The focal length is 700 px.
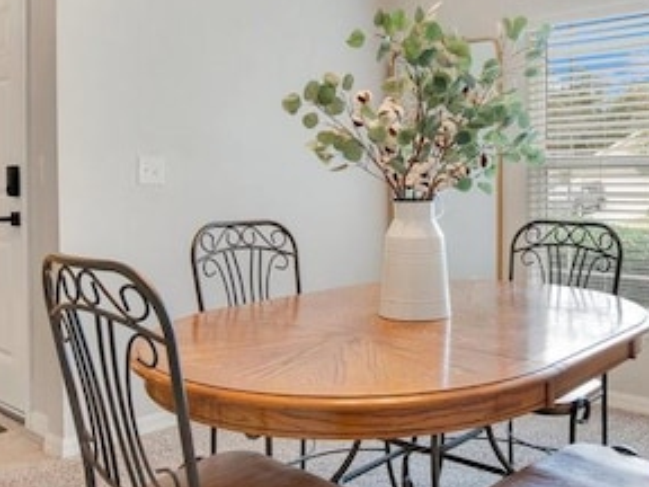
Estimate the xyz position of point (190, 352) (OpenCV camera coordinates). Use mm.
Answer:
(-285, 234, 1591)

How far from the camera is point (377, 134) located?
68.0 inches

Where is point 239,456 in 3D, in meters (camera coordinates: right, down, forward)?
(-0.20, 0.52, 1.81)

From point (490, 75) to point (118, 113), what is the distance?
6.12 ft

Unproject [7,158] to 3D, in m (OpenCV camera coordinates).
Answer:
(-1.45, -0.40, 3.40)

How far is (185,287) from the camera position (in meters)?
3.37

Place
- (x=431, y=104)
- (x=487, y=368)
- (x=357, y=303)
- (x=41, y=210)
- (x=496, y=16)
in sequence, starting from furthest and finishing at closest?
(x=496, y=16), (x=41, y=210), (x=357, y=303), (x=431, y=104), (x=487, y=368)

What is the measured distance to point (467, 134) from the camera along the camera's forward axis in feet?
5.68

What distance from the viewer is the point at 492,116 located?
5.67ft

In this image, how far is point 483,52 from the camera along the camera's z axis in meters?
3.80

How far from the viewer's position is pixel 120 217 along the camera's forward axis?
10.2ft

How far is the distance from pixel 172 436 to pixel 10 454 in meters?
0.64

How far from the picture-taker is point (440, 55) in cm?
170

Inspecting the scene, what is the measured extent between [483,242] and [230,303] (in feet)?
6.19

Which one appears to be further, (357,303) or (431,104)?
(357,303)

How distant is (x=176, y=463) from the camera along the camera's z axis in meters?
2.94

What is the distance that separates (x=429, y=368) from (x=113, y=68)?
7.17 feet

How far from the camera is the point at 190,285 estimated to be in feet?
11.1

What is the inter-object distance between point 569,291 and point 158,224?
6.06ft

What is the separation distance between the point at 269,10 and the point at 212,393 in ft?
9.00

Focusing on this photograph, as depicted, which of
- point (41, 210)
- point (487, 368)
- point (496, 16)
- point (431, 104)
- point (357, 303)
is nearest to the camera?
point (487, 368)

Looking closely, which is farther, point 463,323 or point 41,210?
point 41,210

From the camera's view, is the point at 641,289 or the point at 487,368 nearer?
the point at 487,368
